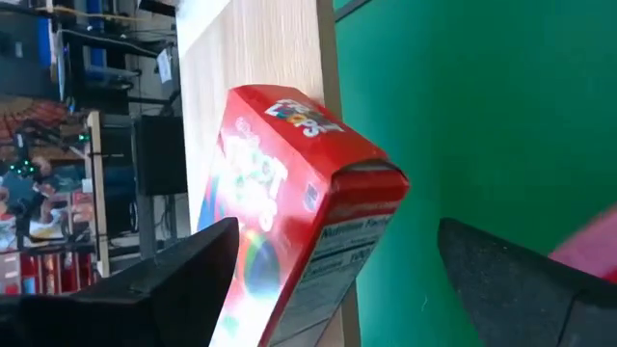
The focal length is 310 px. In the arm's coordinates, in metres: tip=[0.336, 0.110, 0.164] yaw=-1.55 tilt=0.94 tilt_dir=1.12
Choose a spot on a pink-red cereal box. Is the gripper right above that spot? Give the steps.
Pink-red cereal box: pixel (288, 222)
Spot straight below the gripper: (340, 230)
Gap right in the image ~ -0.007 m
Gap up in the image ~ 0.004 m
Image right, in the arm's axes = (cos(yaw), sin(yaw)) = (cos(-1.55), sin(-1.55)) = (0.021, -1.000)
Image up, in the arm's axes = (-sin(yaw), cos(yaw)) = (1.000, 0.021)
Move = gap right * image right + gap up * image up = -0.007 * (0.021, -1.000) + 0.004 * (1.000, 0.021) = (0.004, 0.007) m
Goal = tip + move = (0.336, 0.110) + (0.004, 0.007) = (0.340, 0.117) m
Length of the move = sqrt(0.004**2 + 0.007**2) = 0.008 m
Lined up (within 0.02 m)? 0.008 < 0.02, so yes
